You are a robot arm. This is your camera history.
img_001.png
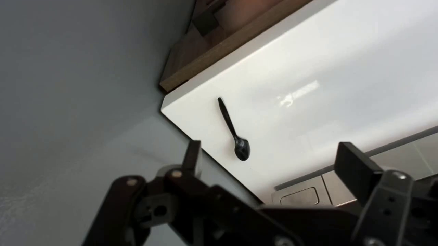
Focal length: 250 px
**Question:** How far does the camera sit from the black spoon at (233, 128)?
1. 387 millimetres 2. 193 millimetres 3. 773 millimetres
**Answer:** 1

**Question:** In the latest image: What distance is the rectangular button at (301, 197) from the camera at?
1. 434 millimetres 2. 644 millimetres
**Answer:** 1

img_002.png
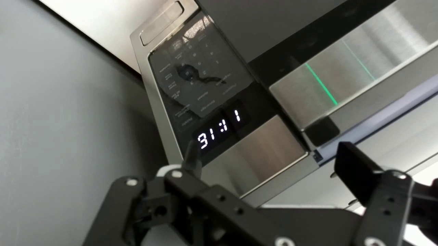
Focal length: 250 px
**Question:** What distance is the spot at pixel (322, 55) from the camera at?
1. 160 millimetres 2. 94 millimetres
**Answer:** 1

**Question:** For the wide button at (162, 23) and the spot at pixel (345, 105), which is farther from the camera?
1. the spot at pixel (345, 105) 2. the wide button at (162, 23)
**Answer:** 2

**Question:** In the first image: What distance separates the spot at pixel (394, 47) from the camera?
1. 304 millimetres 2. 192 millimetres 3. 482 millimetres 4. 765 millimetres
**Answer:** 1

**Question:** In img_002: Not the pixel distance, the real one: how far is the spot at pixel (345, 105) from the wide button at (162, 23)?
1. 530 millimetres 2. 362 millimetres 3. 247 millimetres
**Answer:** 3

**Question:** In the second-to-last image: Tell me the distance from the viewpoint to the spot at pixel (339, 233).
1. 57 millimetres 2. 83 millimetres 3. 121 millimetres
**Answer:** 2

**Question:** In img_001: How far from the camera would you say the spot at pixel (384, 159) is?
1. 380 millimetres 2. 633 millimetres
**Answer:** 1

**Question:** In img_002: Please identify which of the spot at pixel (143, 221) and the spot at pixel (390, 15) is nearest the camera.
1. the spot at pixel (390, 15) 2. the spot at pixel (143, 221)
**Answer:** 2

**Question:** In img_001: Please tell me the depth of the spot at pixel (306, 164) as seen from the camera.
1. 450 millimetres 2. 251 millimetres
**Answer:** 1

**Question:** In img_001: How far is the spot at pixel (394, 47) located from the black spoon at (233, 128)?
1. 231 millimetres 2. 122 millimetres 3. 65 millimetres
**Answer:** 1

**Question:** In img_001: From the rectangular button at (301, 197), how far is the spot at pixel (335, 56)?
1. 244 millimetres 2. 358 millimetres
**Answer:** 1

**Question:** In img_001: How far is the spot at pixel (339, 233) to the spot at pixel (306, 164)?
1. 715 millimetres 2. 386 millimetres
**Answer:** 2

